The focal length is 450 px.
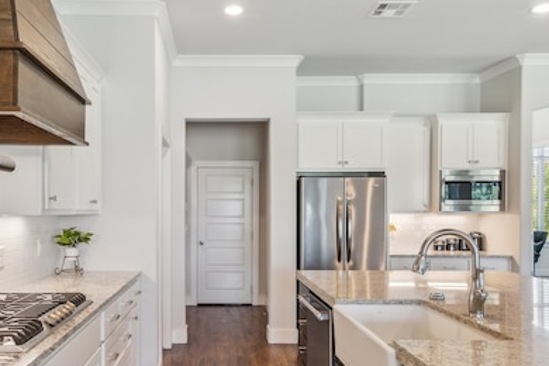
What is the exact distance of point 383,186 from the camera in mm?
4843

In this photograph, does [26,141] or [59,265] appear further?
[59,265]

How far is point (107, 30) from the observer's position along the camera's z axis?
11.4 ft

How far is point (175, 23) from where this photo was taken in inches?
153

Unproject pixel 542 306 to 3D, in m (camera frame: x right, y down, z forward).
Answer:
(1.12, 0.53, 2.02)

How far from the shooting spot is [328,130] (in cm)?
505

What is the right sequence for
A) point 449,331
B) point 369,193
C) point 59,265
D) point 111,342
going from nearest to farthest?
point 449,331, point 111,342, point 59,265, point 369,193

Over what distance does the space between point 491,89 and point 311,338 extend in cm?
417

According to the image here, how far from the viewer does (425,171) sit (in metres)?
5.42

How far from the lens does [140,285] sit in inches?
126

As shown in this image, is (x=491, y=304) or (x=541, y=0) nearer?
(x=491, y=304)

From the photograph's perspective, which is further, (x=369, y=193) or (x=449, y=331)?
(x=369, y=193)

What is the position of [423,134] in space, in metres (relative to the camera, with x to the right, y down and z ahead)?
(1.65, -0.53, 5.41)

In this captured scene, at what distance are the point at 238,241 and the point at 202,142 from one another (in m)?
1.48

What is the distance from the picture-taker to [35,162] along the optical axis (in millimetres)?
2278

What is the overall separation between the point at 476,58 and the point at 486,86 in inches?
25.8

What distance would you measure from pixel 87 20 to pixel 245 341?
331 cm

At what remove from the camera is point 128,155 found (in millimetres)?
3371

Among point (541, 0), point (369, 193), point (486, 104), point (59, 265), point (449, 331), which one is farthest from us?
point (486, 104)

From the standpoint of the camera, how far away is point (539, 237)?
7493mm

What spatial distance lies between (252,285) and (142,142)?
349 cm

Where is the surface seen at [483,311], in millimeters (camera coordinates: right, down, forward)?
(809, 511, 1840)

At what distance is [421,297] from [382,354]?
0.80 meters
